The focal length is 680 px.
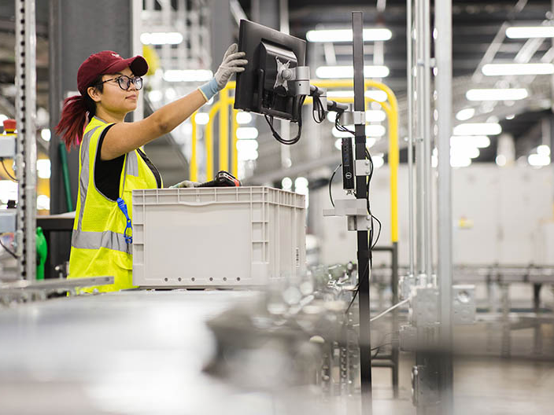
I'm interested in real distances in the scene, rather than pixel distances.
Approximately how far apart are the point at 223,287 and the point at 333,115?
486 inches

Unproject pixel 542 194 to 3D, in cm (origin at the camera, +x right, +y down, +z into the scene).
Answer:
(424, -21, 1091)

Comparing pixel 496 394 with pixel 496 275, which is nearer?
pixel 496 394

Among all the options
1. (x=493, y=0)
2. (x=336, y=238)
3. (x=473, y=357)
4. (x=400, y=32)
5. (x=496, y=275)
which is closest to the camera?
(x=473, y=357)

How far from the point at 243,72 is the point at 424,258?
2.27 metres

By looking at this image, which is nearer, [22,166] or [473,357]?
[473,357]

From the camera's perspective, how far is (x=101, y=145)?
2647 millimetres

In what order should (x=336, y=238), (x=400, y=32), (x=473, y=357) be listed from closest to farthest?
(x=473, y=357)
(x=336, y=238)
(x=400, y=32)

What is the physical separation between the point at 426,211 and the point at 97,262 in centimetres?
201

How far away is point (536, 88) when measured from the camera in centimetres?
1503

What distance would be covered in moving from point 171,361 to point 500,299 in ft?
42.0

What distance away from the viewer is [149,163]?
2919 millimetres

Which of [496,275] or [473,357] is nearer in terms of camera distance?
[473,357]

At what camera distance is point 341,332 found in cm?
228

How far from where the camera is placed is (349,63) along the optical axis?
21368 millimetres

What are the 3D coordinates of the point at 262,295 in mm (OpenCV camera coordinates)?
(-28, 172, 1321)

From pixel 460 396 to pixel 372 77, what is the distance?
735 inches

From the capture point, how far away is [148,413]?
3.08 feet

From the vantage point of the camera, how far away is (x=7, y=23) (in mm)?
6610

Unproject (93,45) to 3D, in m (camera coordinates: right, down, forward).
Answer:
(-1.36, -1.19, 4.99)

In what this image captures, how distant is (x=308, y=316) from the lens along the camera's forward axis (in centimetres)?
146

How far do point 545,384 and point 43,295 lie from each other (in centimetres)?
518

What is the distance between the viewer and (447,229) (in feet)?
9.11
